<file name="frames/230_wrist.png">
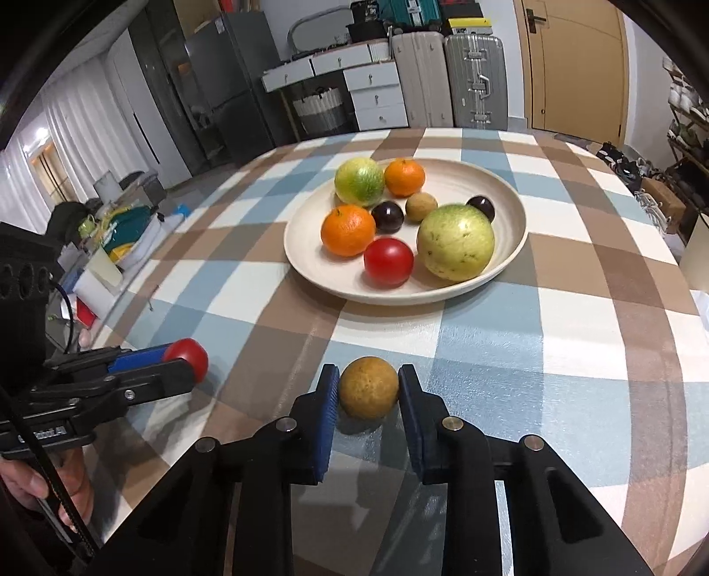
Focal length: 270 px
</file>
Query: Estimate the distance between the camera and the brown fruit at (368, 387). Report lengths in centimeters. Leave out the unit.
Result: 11.4
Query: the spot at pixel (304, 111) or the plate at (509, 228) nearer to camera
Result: plate at (509, 228)
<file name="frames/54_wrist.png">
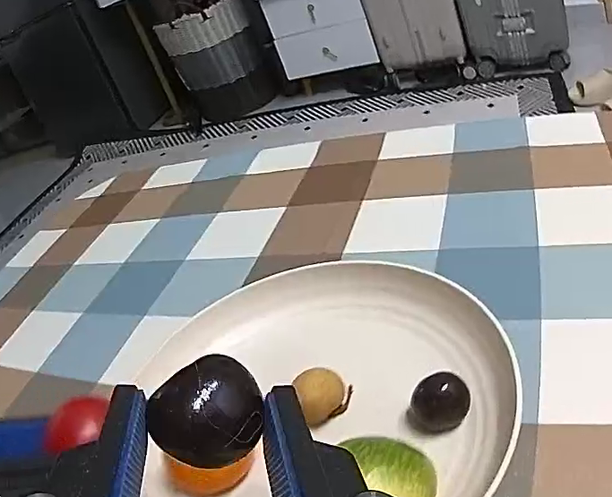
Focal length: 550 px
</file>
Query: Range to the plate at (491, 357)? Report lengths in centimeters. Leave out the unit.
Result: 25.0
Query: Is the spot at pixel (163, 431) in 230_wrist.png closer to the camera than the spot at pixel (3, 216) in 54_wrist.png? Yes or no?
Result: Yes
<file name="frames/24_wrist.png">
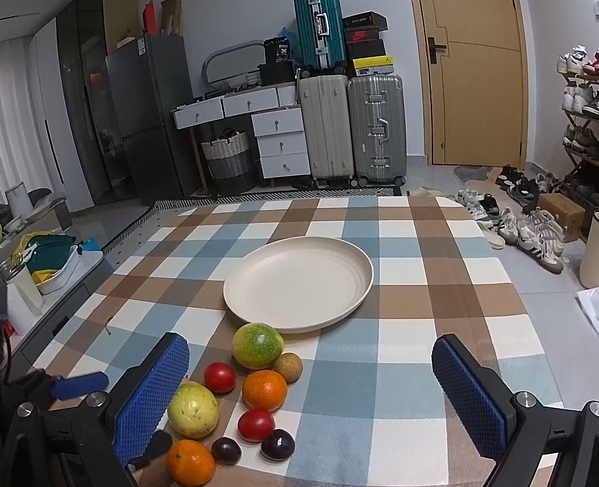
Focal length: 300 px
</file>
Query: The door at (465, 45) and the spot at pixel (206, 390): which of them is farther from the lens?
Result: door at (465, 45)
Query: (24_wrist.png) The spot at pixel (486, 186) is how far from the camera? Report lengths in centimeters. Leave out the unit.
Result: 179.9
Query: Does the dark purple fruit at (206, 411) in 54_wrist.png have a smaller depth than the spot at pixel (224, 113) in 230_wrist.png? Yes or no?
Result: Yes
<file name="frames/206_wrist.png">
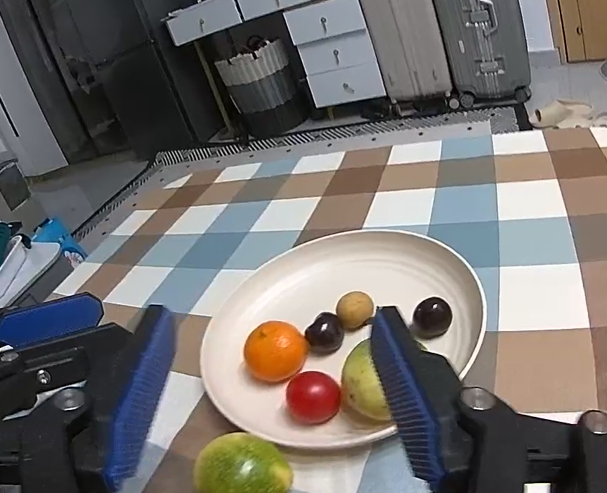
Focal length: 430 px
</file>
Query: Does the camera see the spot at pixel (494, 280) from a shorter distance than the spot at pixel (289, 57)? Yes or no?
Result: Yes
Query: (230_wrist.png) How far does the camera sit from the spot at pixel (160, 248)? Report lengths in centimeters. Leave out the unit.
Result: 36.3
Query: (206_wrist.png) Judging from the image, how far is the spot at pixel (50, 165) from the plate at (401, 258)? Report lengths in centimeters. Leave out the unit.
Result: 359.9
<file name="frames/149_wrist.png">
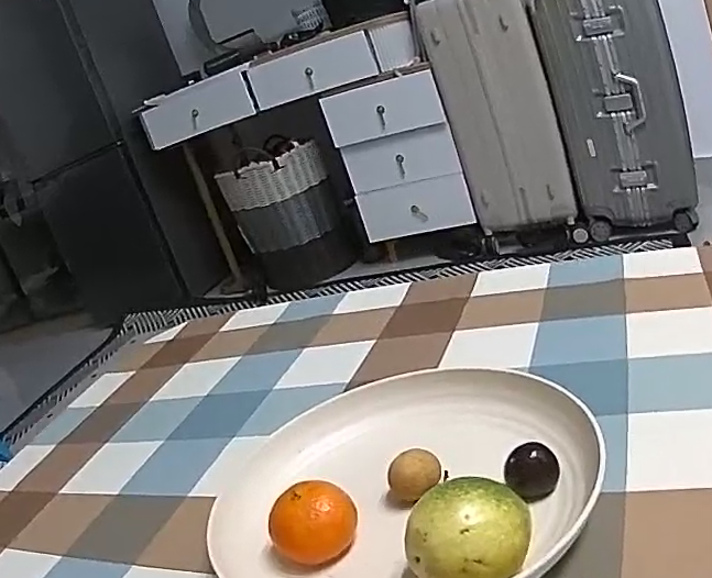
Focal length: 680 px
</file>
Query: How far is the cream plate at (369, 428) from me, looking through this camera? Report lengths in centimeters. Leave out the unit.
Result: 41.2
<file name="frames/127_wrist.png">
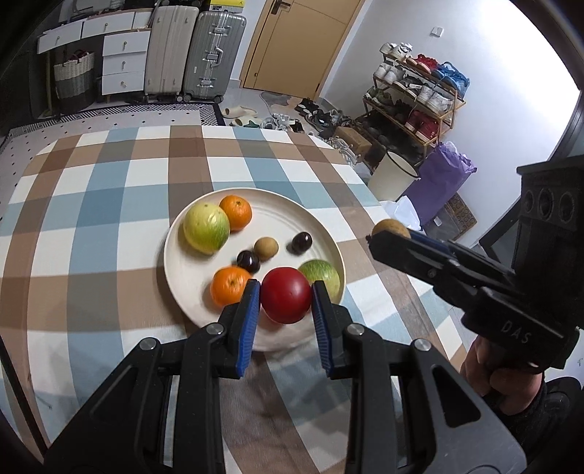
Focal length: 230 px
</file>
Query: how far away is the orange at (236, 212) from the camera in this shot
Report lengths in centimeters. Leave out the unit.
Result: 29.4
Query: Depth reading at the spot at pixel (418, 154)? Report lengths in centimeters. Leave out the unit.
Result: 157.3
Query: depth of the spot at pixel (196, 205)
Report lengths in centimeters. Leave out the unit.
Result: 25.5
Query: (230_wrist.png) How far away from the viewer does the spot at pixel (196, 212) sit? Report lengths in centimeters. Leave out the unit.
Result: 41.3
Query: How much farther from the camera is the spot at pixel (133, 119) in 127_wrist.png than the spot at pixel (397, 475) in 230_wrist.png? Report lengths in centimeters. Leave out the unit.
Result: 111.7
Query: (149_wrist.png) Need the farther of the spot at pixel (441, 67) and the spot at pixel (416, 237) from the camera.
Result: spot at pixel (416, 237)
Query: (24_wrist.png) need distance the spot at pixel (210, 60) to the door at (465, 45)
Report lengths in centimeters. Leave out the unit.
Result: 213.7
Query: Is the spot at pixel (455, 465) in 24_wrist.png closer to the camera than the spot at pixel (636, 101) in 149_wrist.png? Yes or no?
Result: Yes
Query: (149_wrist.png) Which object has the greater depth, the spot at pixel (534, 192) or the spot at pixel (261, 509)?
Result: spot at pixel (534, 192)
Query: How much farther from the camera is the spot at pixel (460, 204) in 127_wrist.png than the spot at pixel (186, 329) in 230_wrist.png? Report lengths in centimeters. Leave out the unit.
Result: 116.5
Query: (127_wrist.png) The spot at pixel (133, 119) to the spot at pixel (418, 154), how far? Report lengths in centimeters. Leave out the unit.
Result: 227.6
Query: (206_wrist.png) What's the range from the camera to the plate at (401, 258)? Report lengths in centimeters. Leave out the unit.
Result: 35.2
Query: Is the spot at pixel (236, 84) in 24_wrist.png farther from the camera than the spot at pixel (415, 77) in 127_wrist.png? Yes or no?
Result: Yes
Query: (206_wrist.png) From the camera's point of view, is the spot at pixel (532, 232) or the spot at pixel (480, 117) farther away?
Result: spot at pixel (480, 117)
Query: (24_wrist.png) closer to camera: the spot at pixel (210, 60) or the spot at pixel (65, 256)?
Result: spot at pixel (65, 256)
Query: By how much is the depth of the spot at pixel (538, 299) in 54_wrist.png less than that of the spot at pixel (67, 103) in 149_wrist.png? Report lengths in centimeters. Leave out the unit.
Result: 198.7
